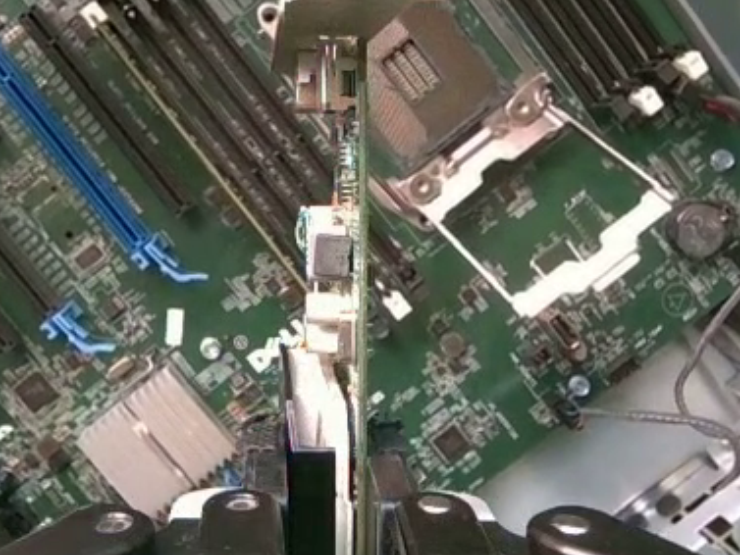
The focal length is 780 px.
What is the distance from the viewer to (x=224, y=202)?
0.915ft

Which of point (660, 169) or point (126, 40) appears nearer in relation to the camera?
point (126, 40)

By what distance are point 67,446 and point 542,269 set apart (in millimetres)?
191

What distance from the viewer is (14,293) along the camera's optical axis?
10.71 inches

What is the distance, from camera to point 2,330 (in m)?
0.267

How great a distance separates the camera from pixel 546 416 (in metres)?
0.311

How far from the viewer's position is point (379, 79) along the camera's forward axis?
28.0 cm

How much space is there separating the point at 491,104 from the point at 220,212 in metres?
0.107

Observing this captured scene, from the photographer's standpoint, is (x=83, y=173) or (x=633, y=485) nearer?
(x=83, y=173)

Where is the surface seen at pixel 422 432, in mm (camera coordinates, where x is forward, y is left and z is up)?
(304, -19, -59)

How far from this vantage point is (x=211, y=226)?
0.280m

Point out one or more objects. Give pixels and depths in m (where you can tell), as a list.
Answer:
- open processor socket (475, 112): 0.286 m
- gpu (330, 391)

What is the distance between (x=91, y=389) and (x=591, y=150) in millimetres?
208

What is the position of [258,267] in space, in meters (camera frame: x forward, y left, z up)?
(0.285, 0.042, 0.004)

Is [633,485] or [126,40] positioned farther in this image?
[633,485]

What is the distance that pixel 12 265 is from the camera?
10.42 inches

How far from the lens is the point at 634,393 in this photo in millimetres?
323

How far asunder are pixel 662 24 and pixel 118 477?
0.261 m
